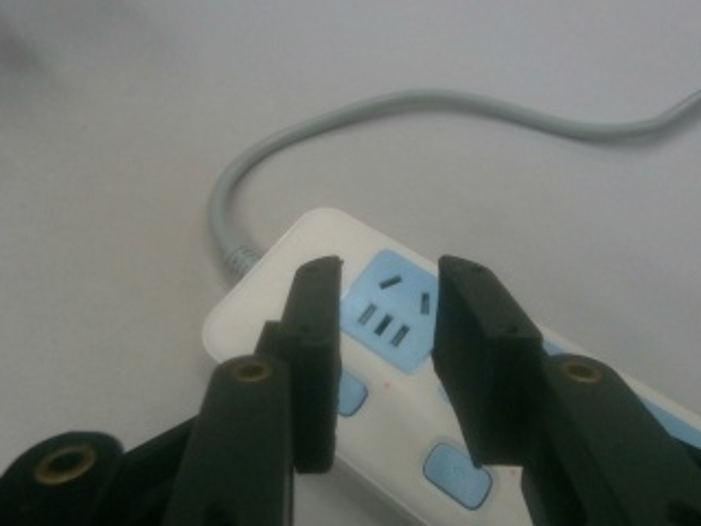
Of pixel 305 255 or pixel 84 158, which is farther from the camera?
pixel 84 158

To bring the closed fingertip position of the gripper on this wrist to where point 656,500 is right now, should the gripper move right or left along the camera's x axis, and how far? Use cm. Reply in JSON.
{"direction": "right", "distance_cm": 2.4}

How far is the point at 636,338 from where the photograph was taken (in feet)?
0.587

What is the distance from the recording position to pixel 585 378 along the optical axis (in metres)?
0.071

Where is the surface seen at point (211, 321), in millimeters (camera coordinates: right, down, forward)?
(-45, 19, 154)

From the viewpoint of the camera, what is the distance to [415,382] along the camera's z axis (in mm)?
142

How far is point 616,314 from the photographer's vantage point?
18.4cm

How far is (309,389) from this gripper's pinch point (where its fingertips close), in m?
0.042

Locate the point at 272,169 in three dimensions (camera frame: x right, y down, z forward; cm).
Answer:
(-3.7, -4.4, 22.4)

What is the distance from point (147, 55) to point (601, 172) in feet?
0.811

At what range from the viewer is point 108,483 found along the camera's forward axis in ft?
0.187

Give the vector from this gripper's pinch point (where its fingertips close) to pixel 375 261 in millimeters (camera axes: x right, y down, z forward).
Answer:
(1, -9, 51)

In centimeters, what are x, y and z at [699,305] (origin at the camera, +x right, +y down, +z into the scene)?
(13.6, 1.7, 18.5)

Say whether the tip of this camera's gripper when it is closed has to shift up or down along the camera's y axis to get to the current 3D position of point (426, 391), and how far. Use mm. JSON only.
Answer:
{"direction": "down", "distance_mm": 29}

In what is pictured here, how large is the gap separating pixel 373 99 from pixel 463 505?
0.614ft

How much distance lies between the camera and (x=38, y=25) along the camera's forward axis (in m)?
0.286

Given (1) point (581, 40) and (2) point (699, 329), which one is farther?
(1) point (581, 40)

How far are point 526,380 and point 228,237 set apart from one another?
139 mm

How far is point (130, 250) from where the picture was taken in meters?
0.203

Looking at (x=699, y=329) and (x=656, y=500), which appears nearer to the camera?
(x=656, y=500)

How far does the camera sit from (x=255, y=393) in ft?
0.218

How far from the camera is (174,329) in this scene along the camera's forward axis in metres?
0.184

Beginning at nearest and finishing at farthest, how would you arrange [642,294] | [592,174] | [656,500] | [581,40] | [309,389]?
1. [656,500]
2. [309,389]
3. [642,294]
4. [592,174]
5. [581,40]

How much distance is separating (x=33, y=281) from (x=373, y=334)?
0.148 metres

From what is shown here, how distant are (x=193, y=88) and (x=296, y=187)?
0.090 metres

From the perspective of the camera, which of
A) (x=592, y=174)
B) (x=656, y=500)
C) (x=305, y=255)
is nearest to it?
(x=656, y=500)

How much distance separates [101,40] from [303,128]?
5.71 inches
